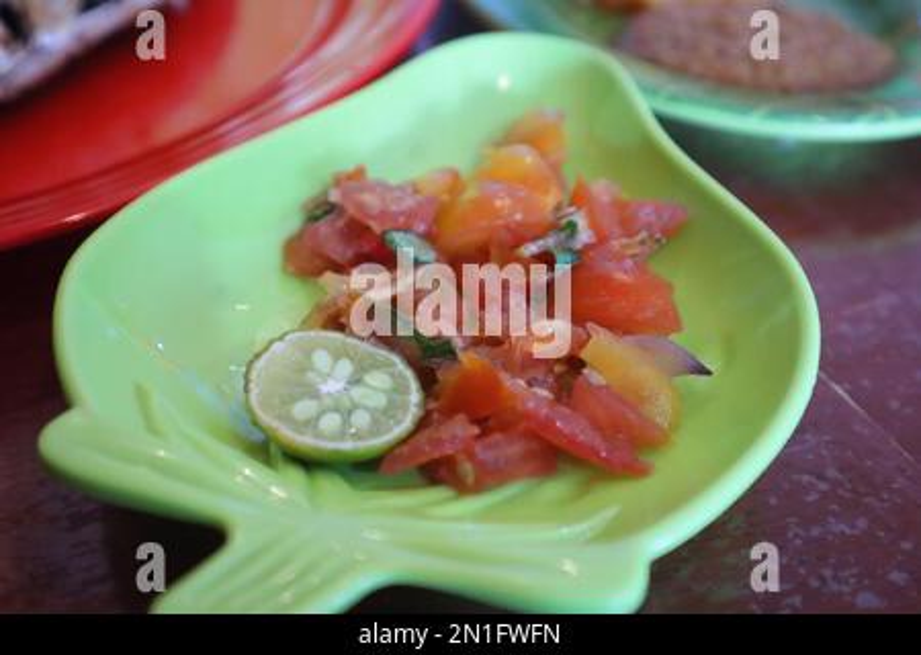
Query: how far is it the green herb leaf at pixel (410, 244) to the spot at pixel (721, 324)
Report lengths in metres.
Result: 0.067 m.
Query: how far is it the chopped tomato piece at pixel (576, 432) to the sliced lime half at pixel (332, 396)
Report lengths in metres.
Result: 0.046 m.
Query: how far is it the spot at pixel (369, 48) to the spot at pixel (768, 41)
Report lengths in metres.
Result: 0.118 m.
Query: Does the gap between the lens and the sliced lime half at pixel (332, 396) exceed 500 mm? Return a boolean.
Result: False
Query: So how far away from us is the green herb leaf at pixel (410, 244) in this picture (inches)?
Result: 13.4 in.
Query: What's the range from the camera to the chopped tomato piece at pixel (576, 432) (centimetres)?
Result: 30.1 cm.
